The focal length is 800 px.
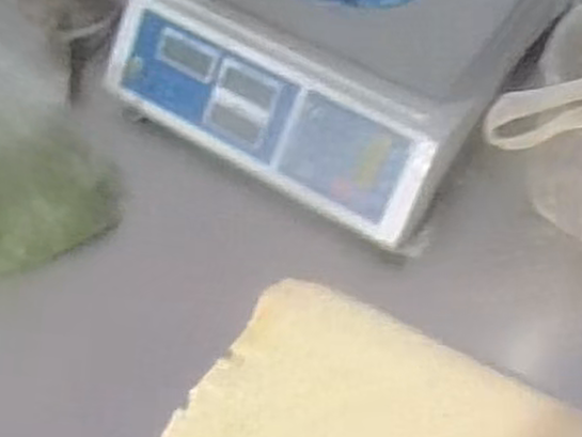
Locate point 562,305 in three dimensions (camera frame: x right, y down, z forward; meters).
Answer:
(0.251, 0.079, 0.707)

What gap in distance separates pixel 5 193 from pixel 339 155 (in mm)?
284

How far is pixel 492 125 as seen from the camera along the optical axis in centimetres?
61.8

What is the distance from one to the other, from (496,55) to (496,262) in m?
0.184

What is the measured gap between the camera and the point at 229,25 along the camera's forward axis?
0.746 meters

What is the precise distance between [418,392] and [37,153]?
38.0 cm

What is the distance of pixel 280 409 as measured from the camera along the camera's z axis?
62.5 centimetres

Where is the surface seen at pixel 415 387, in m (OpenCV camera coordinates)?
(0.100, 0.134, 0.617)

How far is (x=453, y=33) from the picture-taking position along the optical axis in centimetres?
67.2

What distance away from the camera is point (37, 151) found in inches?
28.41

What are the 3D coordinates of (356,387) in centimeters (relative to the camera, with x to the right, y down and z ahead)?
(5.4, 13.5, 62.7)

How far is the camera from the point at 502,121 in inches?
24.25

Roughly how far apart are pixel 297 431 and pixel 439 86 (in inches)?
11.84

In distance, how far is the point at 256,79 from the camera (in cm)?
72.2

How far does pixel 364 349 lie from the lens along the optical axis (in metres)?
0.640

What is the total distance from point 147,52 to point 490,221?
0.352m

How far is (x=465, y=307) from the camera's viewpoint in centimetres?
72.2

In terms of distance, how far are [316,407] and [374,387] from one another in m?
0.048
